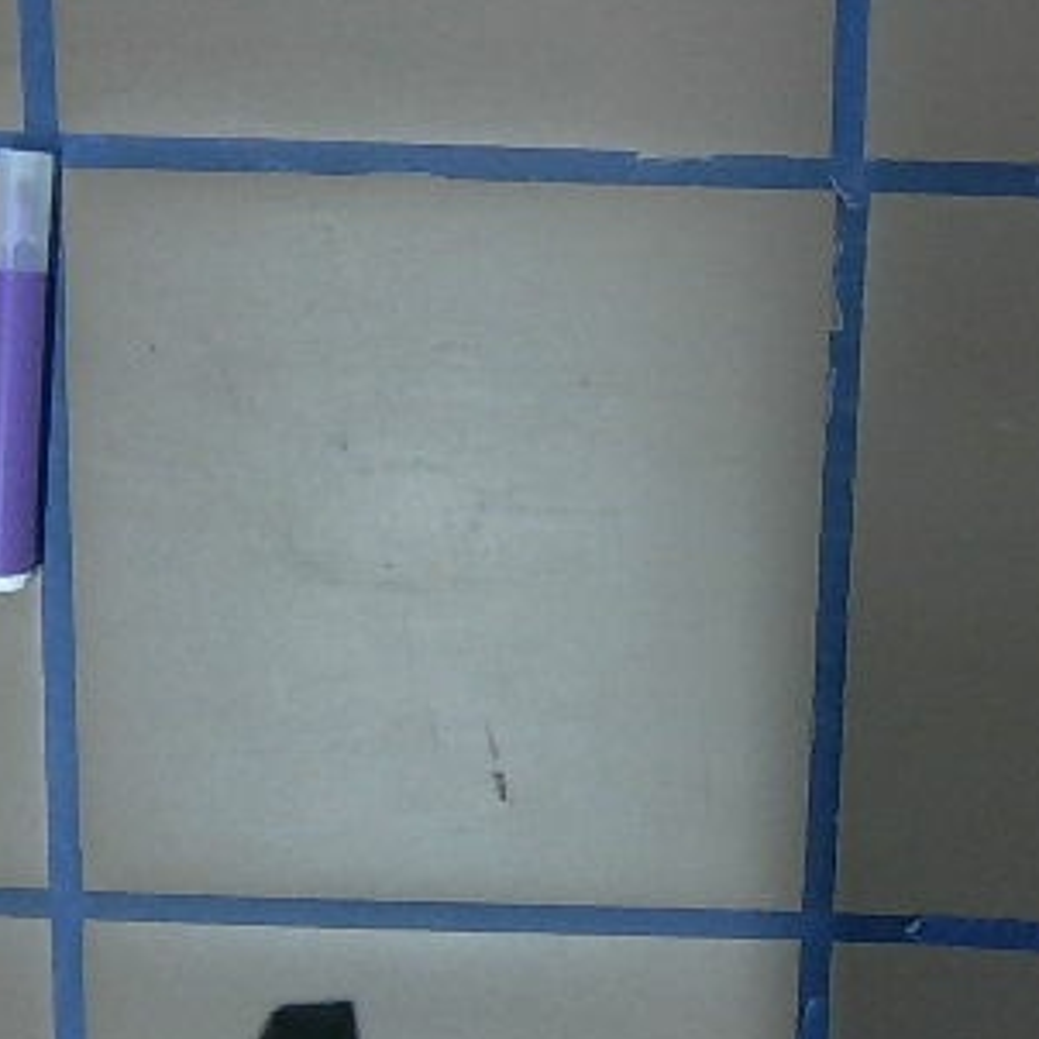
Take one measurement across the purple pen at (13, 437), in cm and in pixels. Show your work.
Actual span ≈ 13.2 cm
Edges: (7, 590), (26, 154)
Span in pixels = √((26 - 7)² + (590 - 154)²) = 436 px
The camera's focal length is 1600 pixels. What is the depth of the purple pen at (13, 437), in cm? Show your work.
Distance = focal length · actual span / span in pixels = 1600 · 13.2 / 436 = 48.4 cm
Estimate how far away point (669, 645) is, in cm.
50.1
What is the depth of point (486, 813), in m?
0.510
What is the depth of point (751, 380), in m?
0.487
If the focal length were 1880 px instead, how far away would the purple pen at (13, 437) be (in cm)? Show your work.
Distance = focal length · actual span / span in pixels = 1880 · 13.2 / 436 = 56.9 cm
